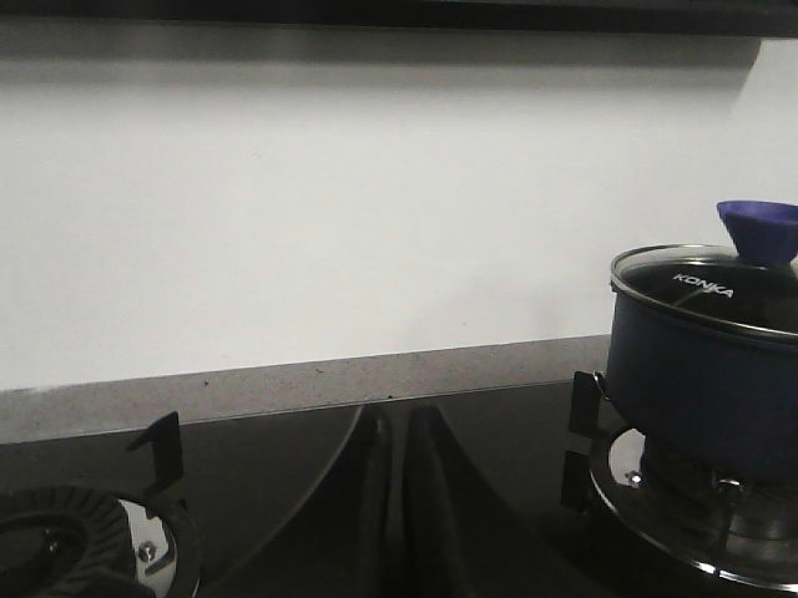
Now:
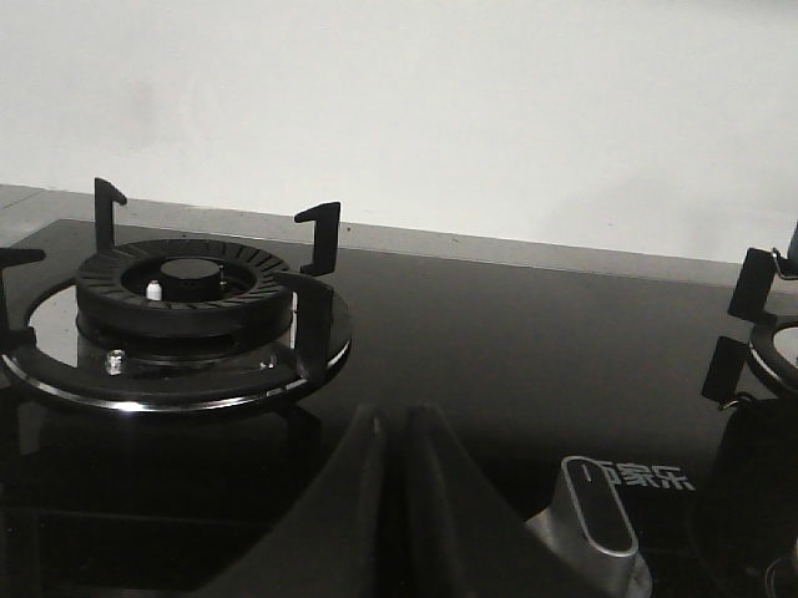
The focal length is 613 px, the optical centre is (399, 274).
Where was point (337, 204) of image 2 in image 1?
[173, 415]
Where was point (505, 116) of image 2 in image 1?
[347, 245]
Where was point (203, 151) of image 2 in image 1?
[33, 332]
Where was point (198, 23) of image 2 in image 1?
[4, 209]
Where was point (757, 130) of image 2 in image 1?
[577, 219]
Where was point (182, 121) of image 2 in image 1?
[3, 307]
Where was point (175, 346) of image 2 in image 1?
out of view
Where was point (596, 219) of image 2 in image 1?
[451, 321]
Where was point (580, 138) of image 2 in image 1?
[422, 253]
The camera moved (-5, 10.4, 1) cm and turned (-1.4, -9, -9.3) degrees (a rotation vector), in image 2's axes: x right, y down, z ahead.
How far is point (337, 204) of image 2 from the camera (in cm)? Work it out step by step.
Same point in image 1: (173, 415)
Lens distortion: small
With the camera's turn undone = (173, 415) rotated by (1.4, 9, 9.3) degrees = (260, 364)
Disparity in y = 364 − 204 = 160 px
Pixels from centre = 364 − 274 = 90 px
Depth = (focal length × move down − pixels from centre × move ahead) ÷ disparity = (613 × 10.4 − 90 × 1) ÷ 160 = (6375.2 − 90) ÷ 160 = 6285.2 ÷ 160 = 39.3 cm
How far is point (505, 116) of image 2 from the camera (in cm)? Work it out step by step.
Same point in image 1: (347, 245)
Lens distortion: small
With the camera's turn undone = (347, 245) rotated by (1.4, 9, 9.3) degrees = (450, 230)
Disparity in y = 230 − 116 = 114 px
Pixels from centre = 230 − 274 = -44 px
Depth = (focal length × move down − pixels from centre × move ahead) ÷ disparity = (613 × 10.4 − (-44) × 1) ÷ 114 = (6375.2 − (-44)) ÷ 114 = 6419.2 ÷ 114 = 56.3 cm
